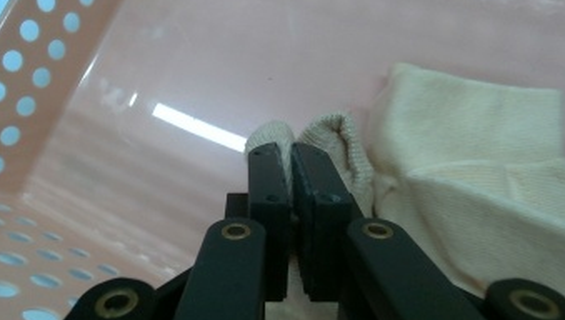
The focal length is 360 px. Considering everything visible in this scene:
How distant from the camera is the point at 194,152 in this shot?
0.163 metres

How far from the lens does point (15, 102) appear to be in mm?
151

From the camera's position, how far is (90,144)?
0.171m

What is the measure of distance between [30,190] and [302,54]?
0.148 m

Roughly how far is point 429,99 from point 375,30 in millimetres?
57

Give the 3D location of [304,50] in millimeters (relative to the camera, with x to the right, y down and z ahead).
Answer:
(10, -50, 167)

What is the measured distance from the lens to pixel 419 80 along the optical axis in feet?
0.398

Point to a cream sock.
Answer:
(479, 205)

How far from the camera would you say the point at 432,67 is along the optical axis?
157 mm

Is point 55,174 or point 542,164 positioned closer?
point 542,164

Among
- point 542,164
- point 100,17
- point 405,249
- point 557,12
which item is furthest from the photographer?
point 100,17

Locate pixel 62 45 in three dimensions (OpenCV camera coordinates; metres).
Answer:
(-0.104, -0.054, 0.163)

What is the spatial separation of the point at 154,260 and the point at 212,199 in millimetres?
37

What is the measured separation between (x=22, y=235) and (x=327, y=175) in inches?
4.72

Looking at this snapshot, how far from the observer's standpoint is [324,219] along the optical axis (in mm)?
78

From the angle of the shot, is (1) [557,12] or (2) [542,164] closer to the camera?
(2) [542,164]

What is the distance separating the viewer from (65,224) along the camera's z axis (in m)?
0.164

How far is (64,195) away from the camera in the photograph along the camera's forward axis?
16.7cm
